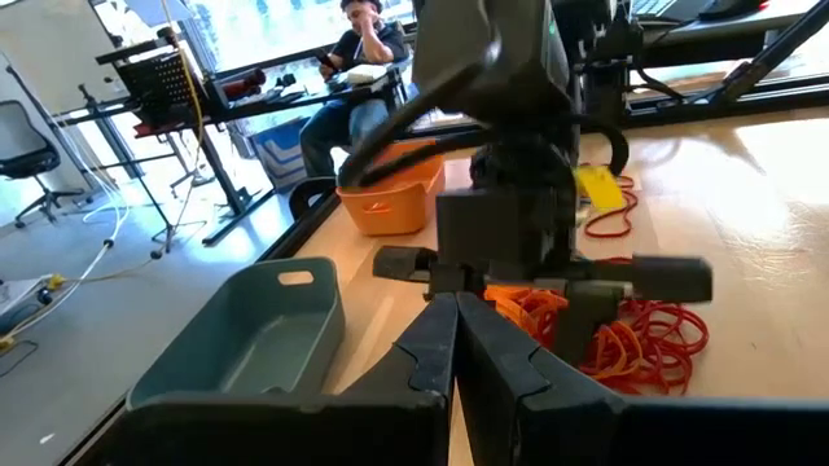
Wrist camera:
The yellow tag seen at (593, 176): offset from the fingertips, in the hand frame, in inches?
3.2 inches right, 0.4 inches up, 4.6 inches forward.
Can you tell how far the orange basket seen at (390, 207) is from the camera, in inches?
17.9 inches.
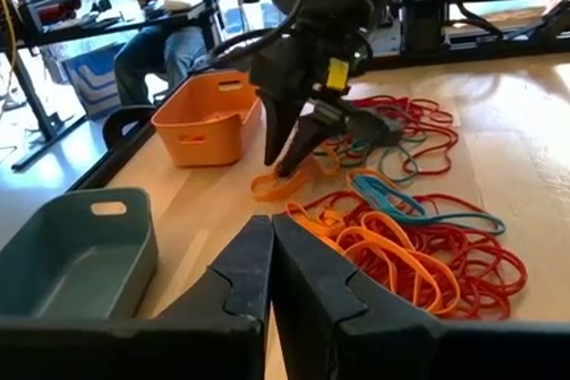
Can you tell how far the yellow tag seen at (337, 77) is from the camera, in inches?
14.4 inches.
